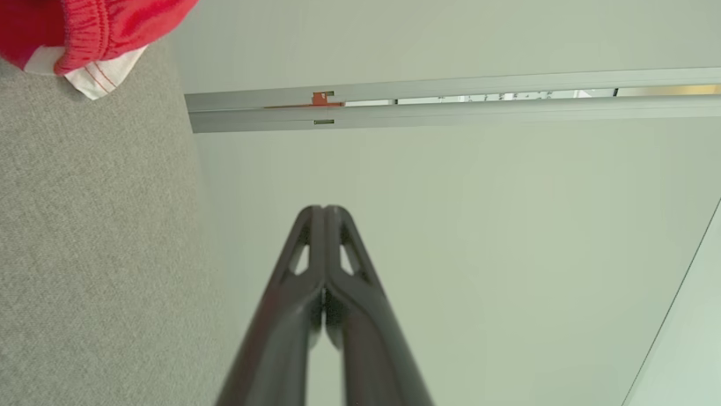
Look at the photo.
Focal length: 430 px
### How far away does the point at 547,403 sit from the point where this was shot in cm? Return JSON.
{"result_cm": 117}

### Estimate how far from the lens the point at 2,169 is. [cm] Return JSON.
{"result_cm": 17}

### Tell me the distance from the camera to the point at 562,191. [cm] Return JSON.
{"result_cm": 85}

